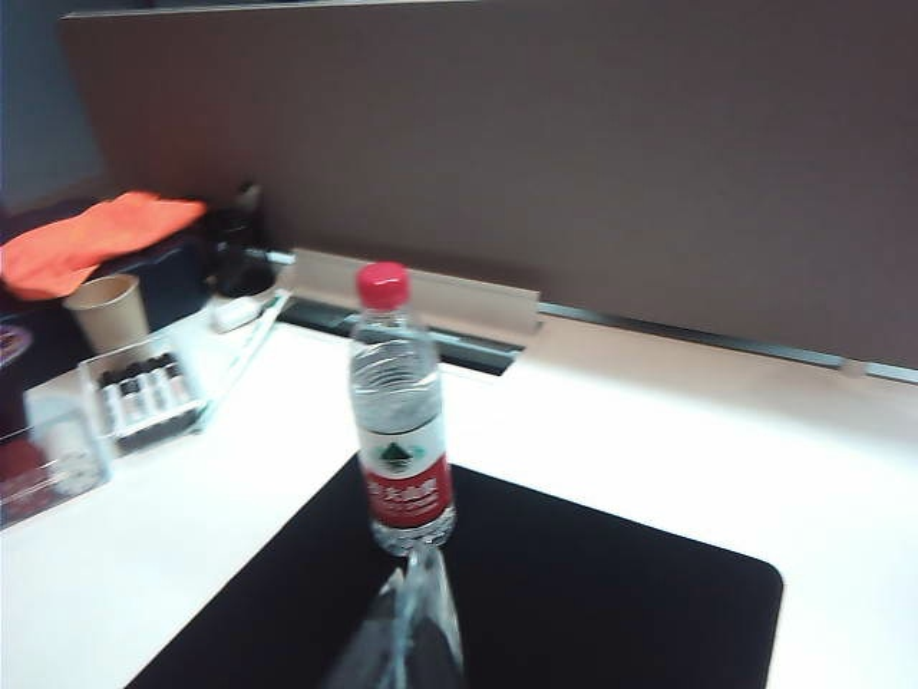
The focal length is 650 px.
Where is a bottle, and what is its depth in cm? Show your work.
Location: (403, 431)
Edges: (353, 413), (441, 404)
Size in the image = sqrt((441 - 353)^2 + (413 - 404)^2) = 88 px
Real size: about 5.9 cm
Distance from the camera = focal length * real size / size in the image = 650 * 5.9 / 88 = 43.6 cm
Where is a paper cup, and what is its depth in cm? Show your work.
Location: (106, 309)
Edges: (96, 278), (119, 348)
Size in the image = sqrt((119 - 96)^2 + (348 - 278)^2) = 74 px
Real size: about 8.6 cm
Distance from the camera = focal length * real size / size in the image = 650 * 8.6 / 74 = 75.5 cm
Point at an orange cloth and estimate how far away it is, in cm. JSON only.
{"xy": [86, 237], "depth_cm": 81.2}
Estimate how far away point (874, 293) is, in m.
0.589
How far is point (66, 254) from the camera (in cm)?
76.7
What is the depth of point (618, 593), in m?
0.453
